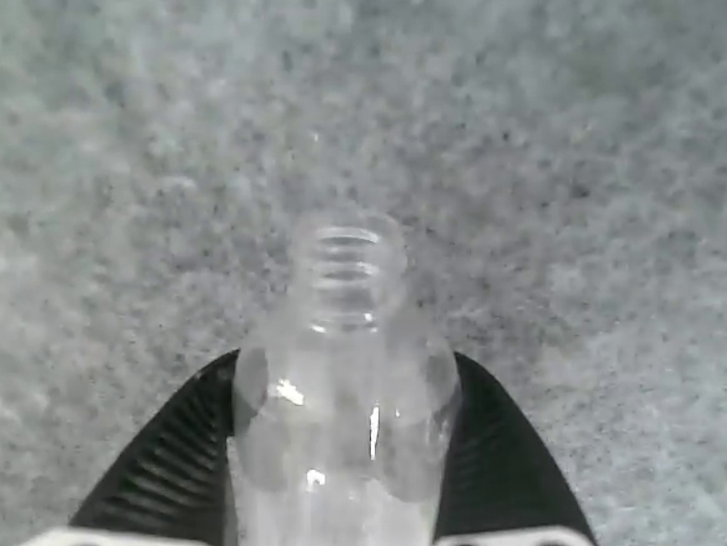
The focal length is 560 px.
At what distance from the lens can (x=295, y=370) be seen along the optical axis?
11.8cm

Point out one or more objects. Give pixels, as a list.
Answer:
- capless bottle (341, 439)

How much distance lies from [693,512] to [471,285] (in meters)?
0.093

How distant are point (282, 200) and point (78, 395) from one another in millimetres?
71

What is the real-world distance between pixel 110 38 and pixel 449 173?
0.070 meters

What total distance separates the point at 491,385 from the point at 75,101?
0.099 m

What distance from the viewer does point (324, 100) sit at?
0.111m

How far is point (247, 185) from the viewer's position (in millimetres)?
117

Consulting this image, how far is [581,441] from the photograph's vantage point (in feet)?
0.465

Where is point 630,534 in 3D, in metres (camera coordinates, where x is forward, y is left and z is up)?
(0.154, -0.073, -0.072)

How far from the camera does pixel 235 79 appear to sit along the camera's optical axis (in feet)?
0.358

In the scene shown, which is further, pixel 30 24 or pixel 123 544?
pixel 30 24

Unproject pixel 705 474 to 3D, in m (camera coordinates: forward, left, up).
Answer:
(0.145, -0.089, -0.052)

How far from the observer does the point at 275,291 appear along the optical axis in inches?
4.84

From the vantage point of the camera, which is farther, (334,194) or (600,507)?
(600,507)

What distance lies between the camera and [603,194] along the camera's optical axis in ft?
0.384

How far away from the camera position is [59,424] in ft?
0.463

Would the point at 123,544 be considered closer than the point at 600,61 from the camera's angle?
Yes
